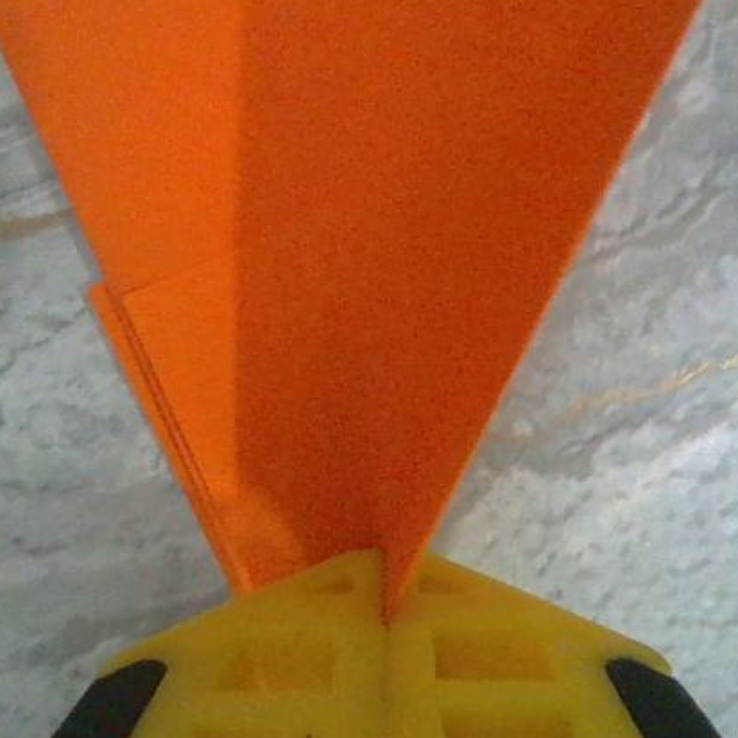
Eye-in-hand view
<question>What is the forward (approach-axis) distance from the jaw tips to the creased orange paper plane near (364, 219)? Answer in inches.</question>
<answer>about 0.8 in</answer>
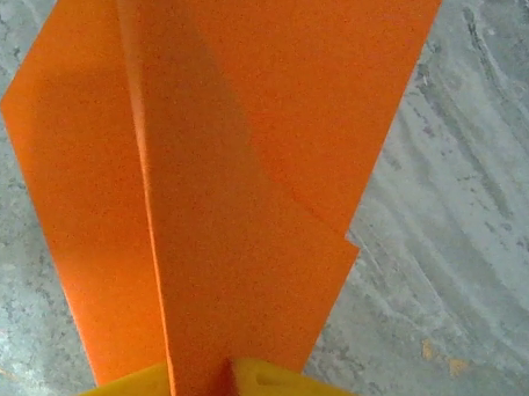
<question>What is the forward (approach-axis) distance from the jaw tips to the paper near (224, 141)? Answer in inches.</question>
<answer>about 1.5 in</answer>
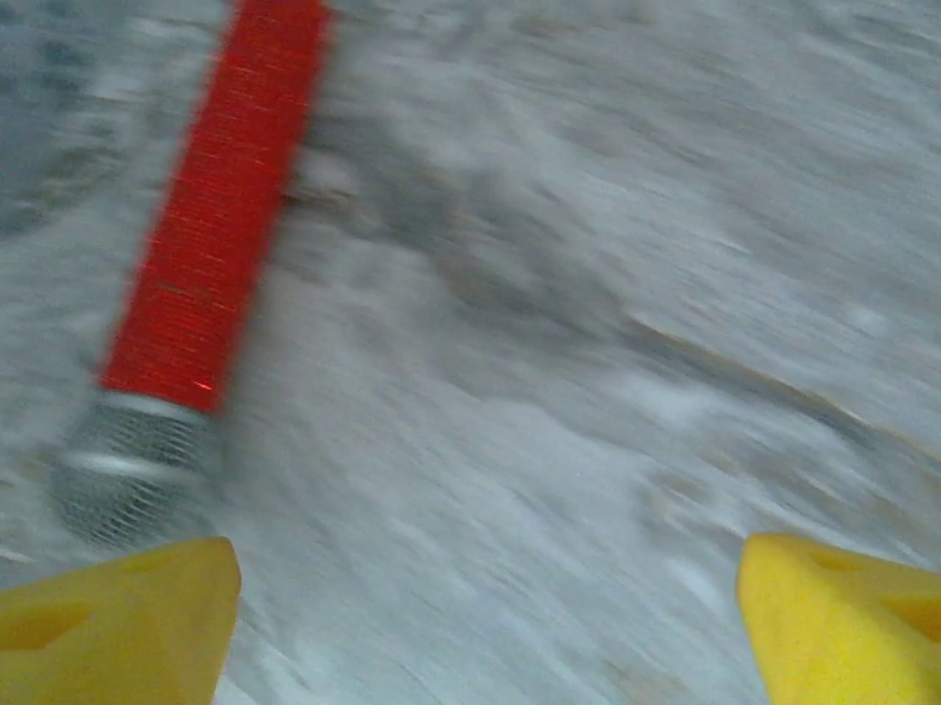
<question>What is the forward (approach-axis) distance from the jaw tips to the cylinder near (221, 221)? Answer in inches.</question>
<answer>about 5.6 in</answer>
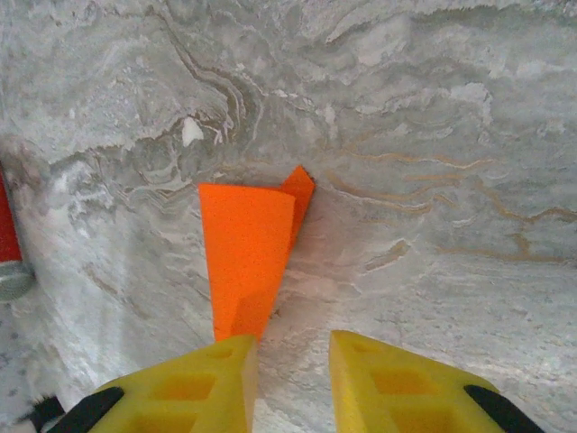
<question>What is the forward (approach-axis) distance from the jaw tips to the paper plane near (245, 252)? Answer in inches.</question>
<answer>about 3.8 in</answer>
